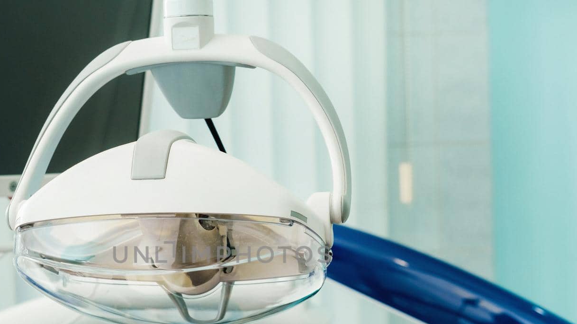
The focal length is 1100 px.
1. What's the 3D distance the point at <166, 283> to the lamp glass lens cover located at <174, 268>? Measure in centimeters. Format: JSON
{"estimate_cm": 2.0}
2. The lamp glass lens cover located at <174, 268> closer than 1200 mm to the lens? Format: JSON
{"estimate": true}
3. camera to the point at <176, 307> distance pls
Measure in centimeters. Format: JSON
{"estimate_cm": 87.8}
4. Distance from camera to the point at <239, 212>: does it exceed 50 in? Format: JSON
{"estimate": false}
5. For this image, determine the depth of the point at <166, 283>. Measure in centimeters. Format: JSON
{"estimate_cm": 86.3}
